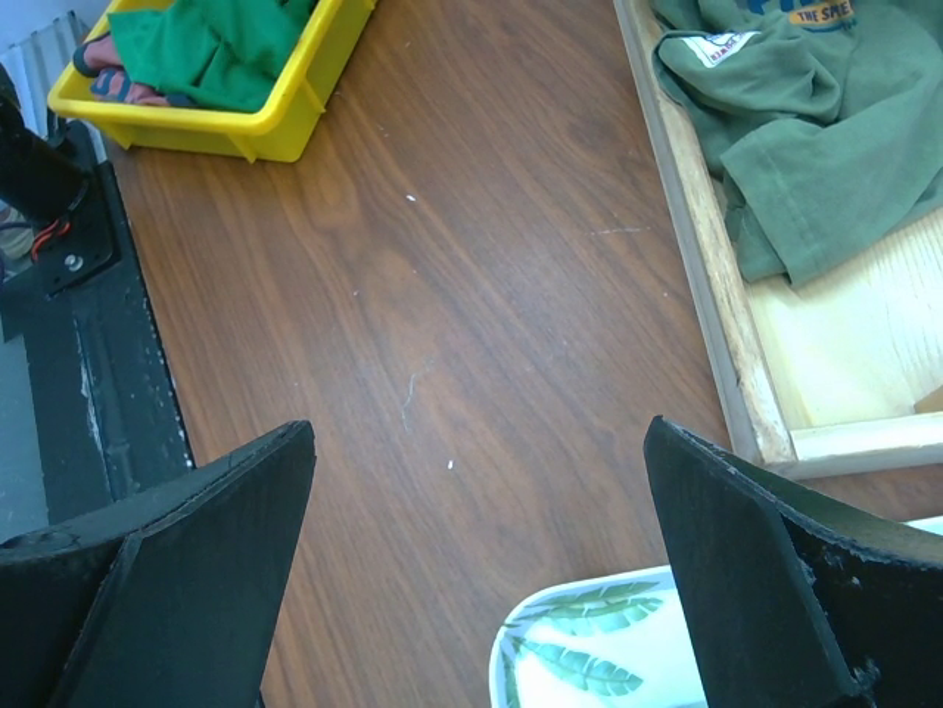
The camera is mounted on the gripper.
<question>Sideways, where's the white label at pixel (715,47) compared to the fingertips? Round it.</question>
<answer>Right: 5 in</answer>
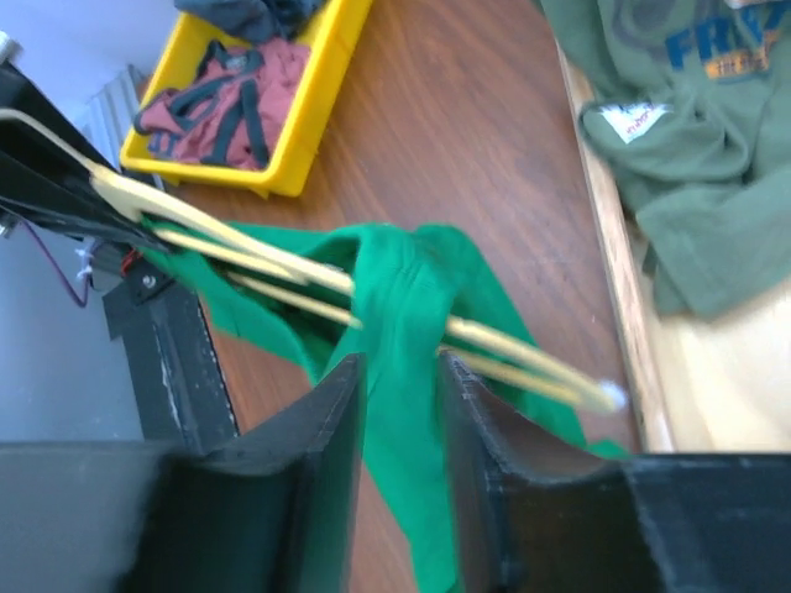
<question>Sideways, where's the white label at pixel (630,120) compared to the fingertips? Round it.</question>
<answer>Right: 6 in</answer>
